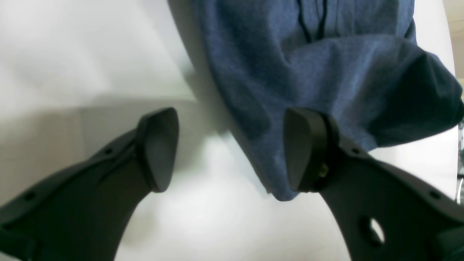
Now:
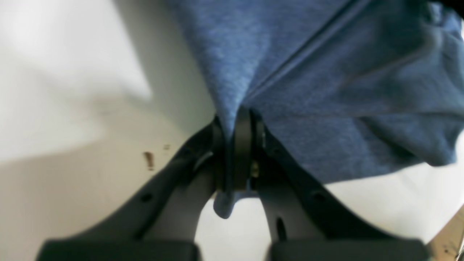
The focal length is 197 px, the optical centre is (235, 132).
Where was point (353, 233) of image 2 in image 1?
on the gripper
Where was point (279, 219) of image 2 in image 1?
on the gripper
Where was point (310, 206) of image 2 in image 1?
on the gripper
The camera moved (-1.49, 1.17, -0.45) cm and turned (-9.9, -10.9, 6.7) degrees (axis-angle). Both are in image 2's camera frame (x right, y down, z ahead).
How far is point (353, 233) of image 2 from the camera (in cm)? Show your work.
Same point in image 1: it moves with the camera, so can't triangulate
Estimated depth ≈ 5.0 cm
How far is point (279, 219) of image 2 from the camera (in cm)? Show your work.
Same point in image 1: it moves with the camera, so can't triangulate
Estimated depth ≈ 7.8 cm
